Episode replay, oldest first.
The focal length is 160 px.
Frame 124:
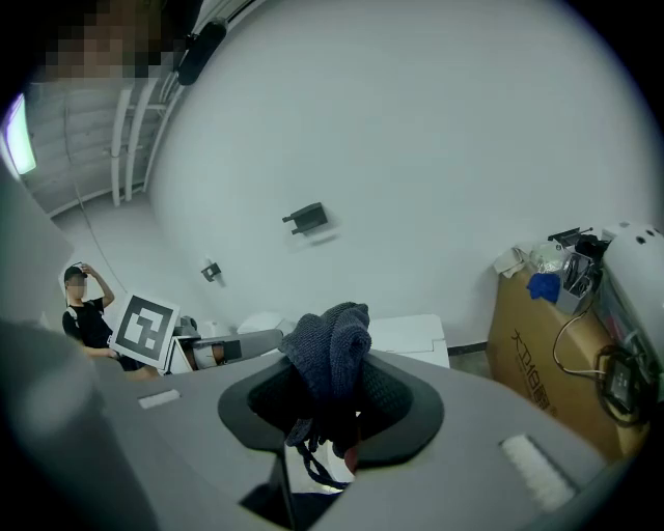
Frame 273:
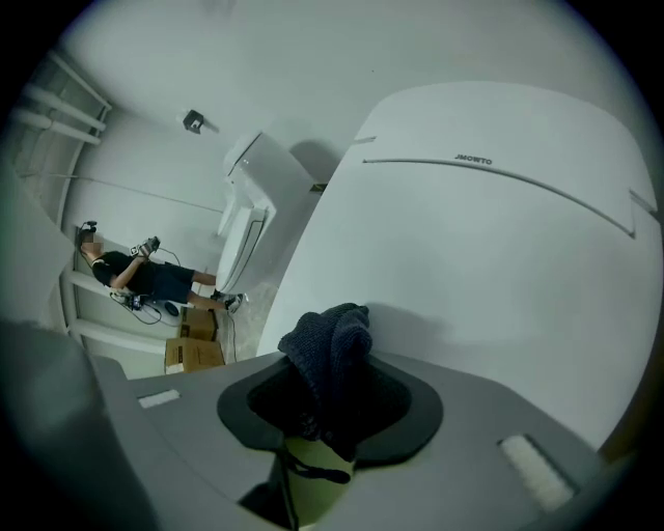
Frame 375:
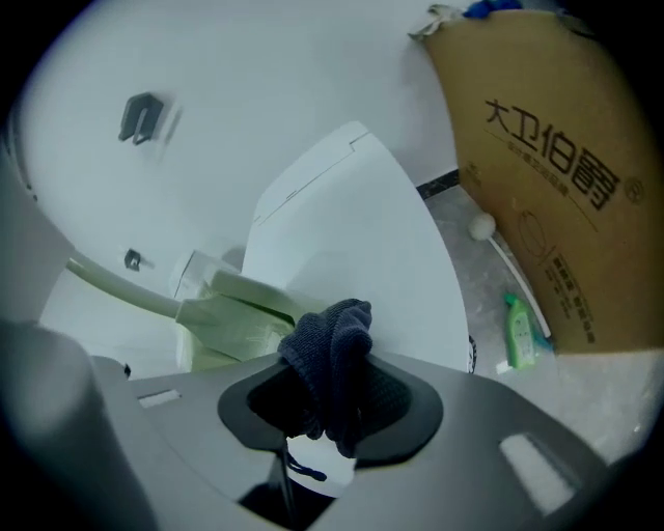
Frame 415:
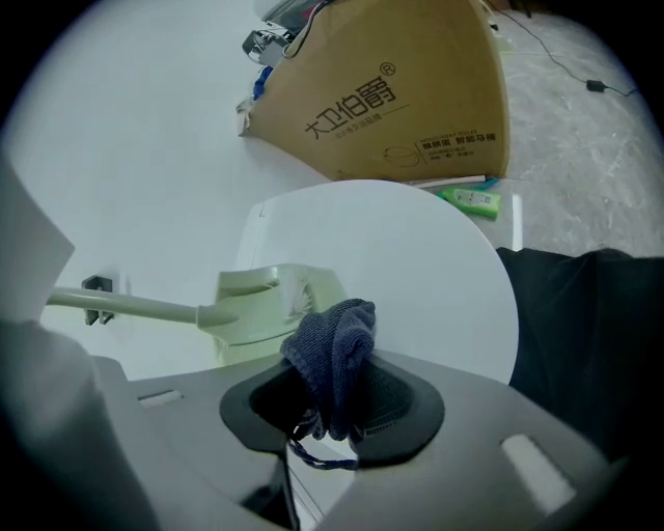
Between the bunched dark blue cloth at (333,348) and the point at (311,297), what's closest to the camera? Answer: the bunched dark blue cloth at (333,348)
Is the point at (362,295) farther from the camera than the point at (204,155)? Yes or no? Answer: no
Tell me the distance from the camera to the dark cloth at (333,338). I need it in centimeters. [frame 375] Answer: approx. 8.8 centimeters
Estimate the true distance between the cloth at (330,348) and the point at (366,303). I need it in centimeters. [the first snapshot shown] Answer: approx. 82.4 centimeters
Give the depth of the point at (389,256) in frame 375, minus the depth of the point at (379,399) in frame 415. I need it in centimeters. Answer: 7.9 centimeters
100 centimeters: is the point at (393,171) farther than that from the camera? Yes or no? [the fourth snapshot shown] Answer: no
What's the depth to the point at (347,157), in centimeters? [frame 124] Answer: approx. 55.5 centimeters
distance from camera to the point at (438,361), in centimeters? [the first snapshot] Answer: approx. 45.0 centimeters
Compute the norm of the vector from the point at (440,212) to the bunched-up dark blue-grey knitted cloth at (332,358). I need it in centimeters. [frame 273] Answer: approx. 13.9 centimeters
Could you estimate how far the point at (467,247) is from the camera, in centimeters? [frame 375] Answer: approx. 52.0 centimeters
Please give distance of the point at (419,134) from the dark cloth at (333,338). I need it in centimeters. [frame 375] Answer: approx. 73.5 centimeters
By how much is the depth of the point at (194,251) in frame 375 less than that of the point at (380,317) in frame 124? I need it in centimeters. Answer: 26.4 centimeters
